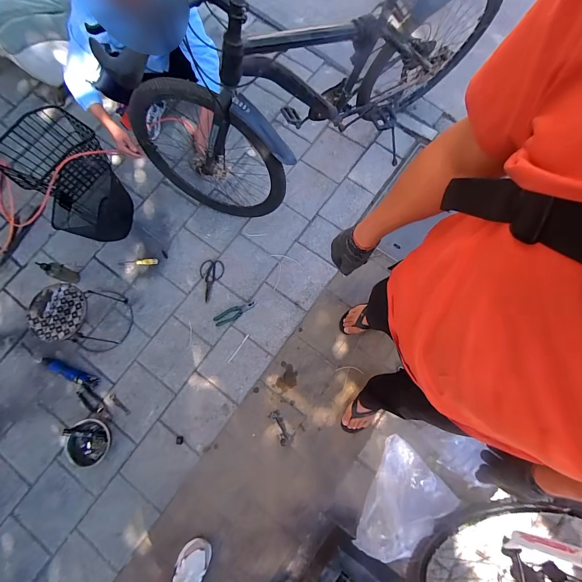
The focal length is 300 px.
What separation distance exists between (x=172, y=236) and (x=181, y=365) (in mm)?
605

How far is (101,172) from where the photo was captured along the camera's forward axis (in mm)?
1519

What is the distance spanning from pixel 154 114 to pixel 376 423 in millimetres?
1733

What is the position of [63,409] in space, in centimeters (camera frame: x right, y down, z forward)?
(-99.6, 51.6, 133.1)

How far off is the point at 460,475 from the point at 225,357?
1044 millimetres

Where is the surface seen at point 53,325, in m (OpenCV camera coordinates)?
(-0.873, 0.127, 1.119)

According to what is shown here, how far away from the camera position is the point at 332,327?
136.3 cm

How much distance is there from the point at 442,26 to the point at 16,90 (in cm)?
214.6

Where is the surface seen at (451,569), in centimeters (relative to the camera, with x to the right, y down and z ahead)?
(52.9, 92.1, 100.6)

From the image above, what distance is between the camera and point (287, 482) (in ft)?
4.058

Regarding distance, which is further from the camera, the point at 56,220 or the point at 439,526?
the point at 56,220

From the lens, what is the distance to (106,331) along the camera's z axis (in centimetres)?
136.6

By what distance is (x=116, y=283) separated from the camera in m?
1.434

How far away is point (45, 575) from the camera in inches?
46.90

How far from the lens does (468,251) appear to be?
26.4 cm

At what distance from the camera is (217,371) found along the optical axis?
1.335m

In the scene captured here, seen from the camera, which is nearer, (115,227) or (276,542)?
(276,542)

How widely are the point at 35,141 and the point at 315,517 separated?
206.4 cm

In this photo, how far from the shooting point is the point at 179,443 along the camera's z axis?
1.277m

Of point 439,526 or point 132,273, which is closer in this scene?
point 439,526

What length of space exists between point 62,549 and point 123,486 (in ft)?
1.043
